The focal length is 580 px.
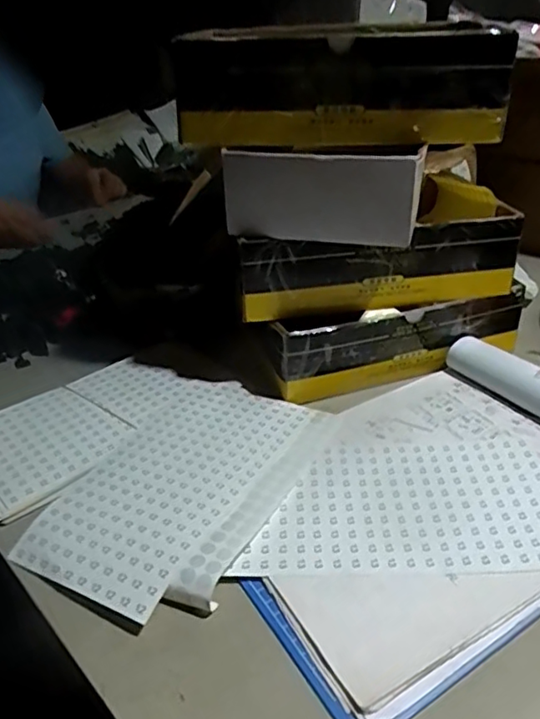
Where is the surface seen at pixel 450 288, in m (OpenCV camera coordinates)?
(0.160, -0.063, 0.519)

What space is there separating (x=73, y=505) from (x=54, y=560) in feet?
0.15

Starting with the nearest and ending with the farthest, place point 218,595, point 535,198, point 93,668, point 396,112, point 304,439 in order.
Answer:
point 93,668
point 218,595
point 396,112
point 304,439
point 535,198

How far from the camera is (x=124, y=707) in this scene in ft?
1.00

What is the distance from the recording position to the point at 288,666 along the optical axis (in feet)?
1.06

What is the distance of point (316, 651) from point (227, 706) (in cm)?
5.7

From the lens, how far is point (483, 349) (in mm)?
526

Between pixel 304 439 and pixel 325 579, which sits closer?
pixel 325 579

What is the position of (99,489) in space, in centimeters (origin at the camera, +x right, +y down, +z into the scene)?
(-12.5, 9.5, 42.9)

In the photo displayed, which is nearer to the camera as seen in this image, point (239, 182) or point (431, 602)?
point (431, 602)

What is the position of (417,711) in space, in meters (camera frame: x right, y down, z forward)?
(0.076, 0.181, 0.302)

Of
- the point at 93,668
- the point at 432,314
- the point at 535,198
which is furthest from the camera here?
the point at 535,198

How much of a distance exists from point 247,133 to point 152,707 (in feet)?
1.28

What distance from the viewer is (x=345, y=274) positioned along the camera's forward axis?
0.49 meters

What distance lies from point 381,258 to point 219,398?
18.7 centimetres

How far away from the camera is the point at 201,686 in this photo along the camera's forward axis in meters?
0.32

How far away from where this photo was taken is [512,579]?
1.173 feet

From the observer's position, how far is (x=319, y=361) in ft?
1.67

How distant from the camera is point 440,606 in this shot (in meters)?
0.34

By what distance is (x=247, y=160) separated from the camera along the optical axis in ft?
1.41

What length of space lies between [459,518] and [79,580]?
0.831ft

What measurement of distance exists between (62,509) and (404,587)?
239mm

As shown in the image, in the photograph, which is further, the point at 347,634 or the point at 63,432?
the point at 63,432
